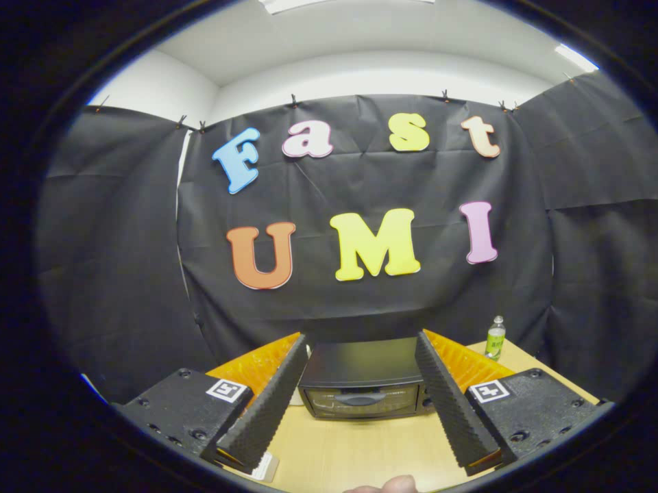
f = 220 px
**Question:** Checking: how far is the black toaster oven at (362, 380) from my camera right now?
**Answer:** 40.2 cm

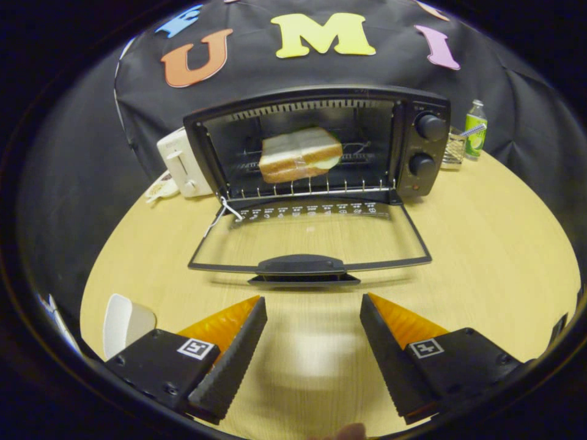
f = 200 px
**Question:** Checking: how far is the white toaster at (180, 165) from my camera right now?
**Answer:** 33.1 cm

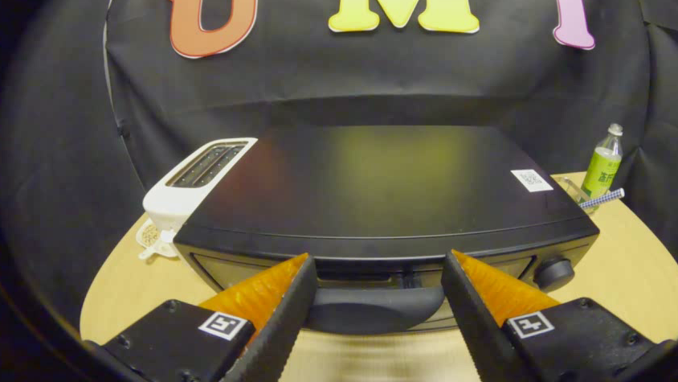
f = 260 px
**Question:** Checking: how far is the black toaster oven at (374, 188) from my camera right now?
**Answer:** 20.4 cm

